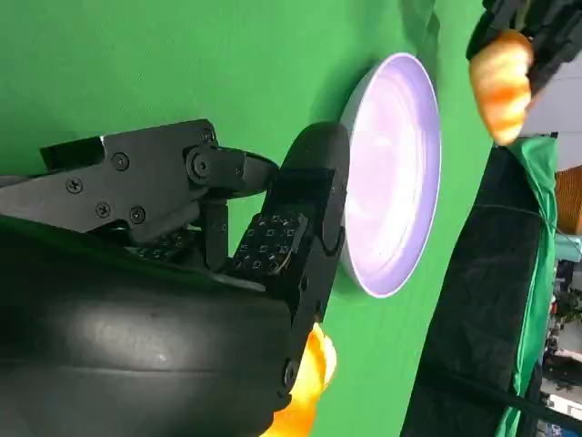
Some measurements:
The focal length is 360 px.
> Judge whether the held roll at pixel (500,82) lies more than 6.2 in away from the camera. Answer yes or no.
Yes
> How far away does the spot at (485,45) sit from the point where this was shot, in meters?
It's about 0.281 m away.
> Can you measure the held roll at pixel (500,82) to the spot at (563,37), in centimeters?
About 5.2 cm.
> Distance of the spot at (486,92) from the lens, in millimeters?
The spot at (486,92) sits about 286 mm away.
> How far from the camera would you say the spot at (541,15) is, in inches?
10.5 in or so.
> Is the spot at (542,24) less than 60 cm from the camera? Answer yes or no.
Yes
